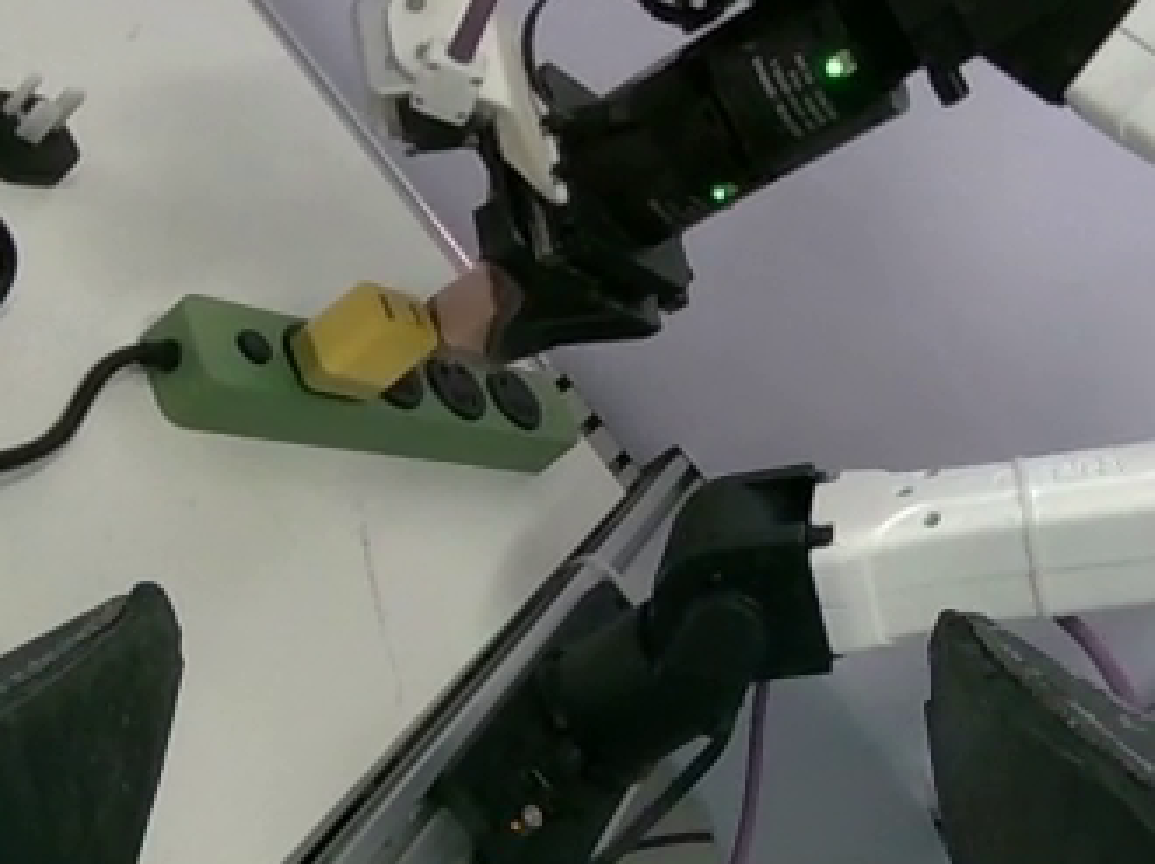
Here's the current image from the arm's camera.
Could a parallel gripper set to 8cm close around the yellow plug at <372, 337>? (yes/no)
yes
camera to the green socket block at <481, 418> distance pls
Report lengths in cm. Tell me briefly.
The camera is 65.8cm from the green socket block at <481, 418>.
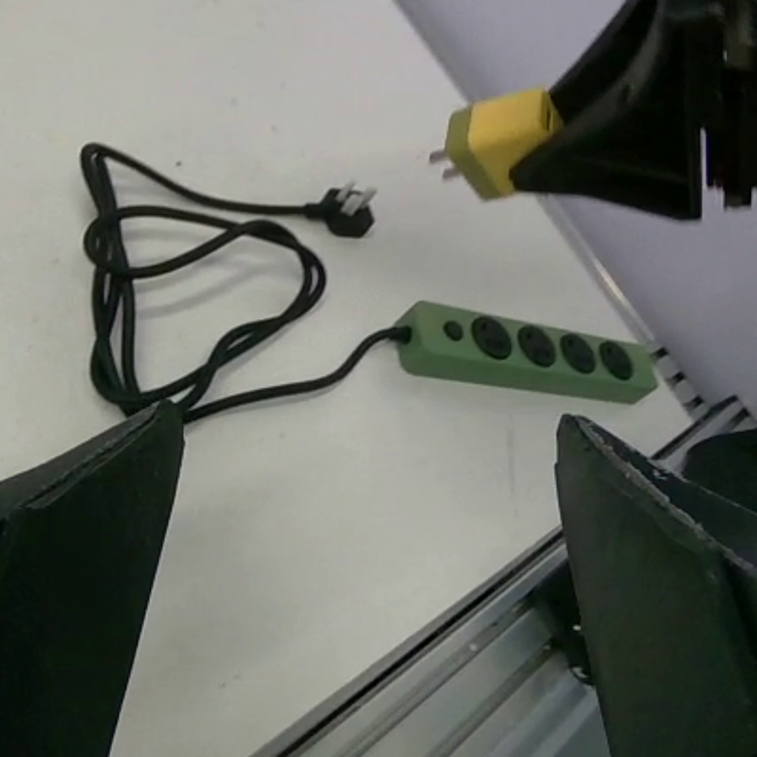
Could a parallel gripper set to 7cm close around the black plug at <347, 212>? (yes/no)
yes
camera to the green power strip at <464, 345> distance pls
Report lengths in cm. Tell me briefly.
The camera is 53.1cm from the green power strip at <464, 345>.
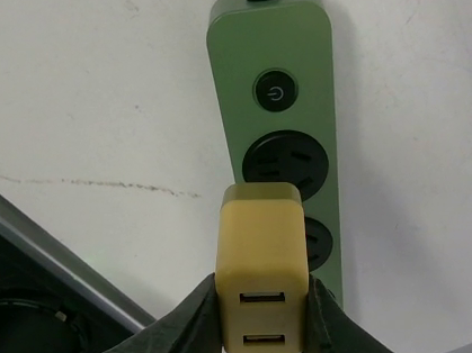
camera to the yellow plug at <263, 271> distance pls
Report lengths in cm. Tell me briefly.
The camera is 12.5cm from the yellow plug at <263, 271>.
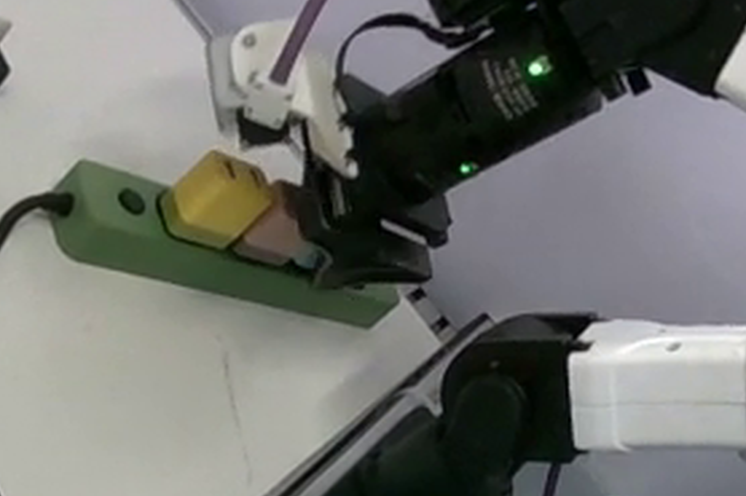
camera to the yellow plug at <221, 197> distance pls
Report lengths in cm. Tell me briefly.
The camera is 54.0cm from the yellow plug at <221, 197>.
